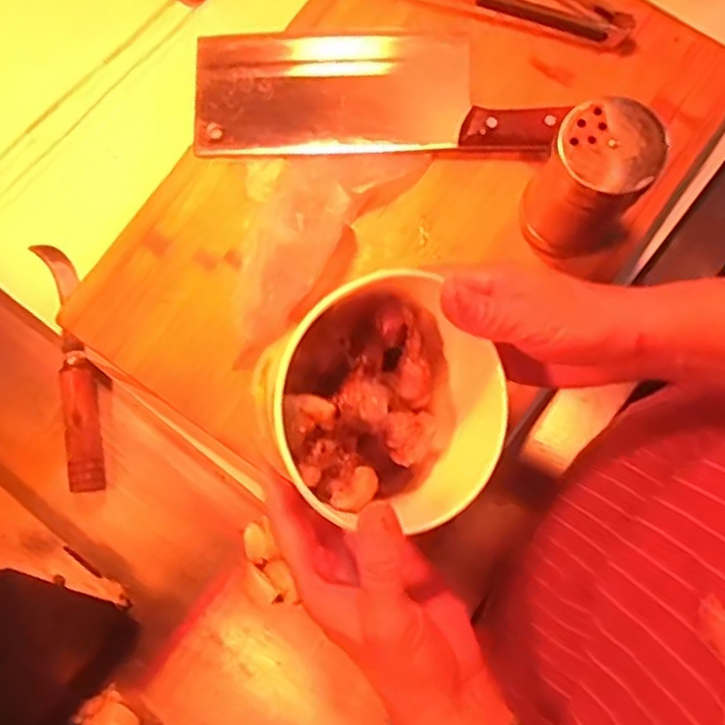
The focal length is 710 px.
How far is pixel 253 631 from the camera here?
0.49 metres

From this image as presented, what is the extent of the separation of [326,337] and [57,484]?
298 mm

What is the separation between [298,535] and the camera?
362mm

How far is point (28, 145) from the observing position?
0.54m

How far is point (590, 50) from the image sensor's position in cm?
53.4

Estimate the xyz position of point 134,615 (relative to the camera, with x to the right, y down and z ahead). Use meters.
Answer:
(-0.159, 0.176, 0.491)

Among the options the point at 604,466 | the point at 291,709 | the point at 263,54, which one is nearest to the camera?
the point at 604,466

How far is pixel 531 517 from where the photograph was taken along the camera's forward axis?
1.655ft

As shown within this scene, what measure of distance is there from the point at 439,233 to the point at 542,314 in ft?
0.62

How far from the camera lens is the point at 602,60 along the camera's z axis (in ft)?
1.75

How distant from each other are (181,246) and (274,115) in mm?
121

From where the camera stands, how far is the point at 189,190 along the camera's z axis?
514 mm

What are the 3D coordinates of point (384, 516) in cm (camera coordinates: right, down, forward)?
(0.9, 6.6, 30.5)

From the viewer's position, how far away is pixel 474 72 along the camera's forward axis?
1.744 ft

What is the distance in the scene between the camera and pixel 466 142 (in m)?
0.51

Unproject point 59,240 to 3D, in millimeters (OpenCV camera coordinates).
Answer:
(-227, -91, 526)

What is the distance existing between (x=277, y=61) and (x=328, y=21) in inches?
2.12

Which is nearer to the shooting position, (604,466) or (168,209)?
(604,466)

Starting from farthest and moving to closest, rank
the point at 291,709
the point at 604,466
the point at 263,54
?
1. the point at 263,54
2. the point at 291,709
3. the point at 604,466

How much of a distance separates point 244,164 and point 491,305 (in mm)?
261

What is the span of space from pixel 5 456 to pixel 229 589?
199 millimetres

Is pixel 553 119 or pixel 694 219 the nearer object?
pixel 553 119
